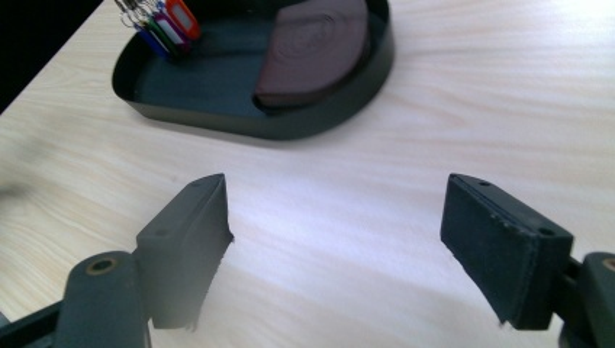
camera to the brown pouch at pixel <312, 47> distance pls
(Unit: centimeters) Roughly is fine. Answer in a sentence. From where the picture was taken, the brown pouch at pixel <312, 47> is about 23cm away.
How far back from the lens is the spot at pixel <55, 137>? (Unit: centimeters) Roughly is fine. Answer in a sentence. In camera coordinates, the spot at pixel <55, 137> has a depth of 37cm.
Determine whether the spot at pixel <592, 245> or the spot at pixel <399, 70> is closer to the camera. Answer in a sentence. Of the spot at pixel <592, 245> and the spot at pixel <399, 70>, nearest the camera position is the spot at pixel <592, 245>.
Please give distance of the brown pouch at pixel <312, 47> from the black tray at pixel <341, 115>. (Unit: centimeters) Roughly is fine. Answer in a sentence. The brown pouch at pixel <312, 47> and the black tray at pixel <341, 115> sit about 6cm from each other.
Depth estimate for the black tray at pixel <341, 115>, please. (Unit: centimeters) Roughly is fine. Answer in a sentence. The distance between the lens and the black tray at pixel <341, 115> is 22cm.
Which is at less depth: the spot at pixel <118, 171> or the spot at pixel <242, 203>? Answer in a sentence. Between the spot at pixel <118, 171> and the spot at pixel <242, 203>, the lens is nearest to the spot at pixel <242, 203>.
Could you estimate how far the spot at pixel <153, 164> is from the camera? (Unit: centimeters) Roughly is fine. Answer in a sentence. The image puts the spot at pixel <153, 164> at a depth of 28cm.
